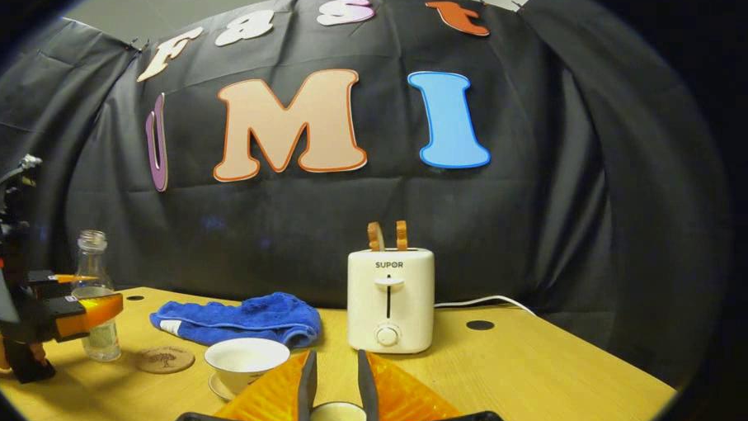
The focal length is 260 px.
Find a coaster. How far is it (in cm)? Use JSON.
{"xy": [162, 360], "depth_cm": 27.7}
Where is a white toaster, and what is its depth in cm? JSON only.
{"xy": [392, 273], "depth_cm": 34.3}
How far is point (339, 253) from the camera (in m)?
0.601
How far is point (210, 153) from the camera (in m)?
0.611
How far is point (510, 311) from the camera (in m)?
0.489
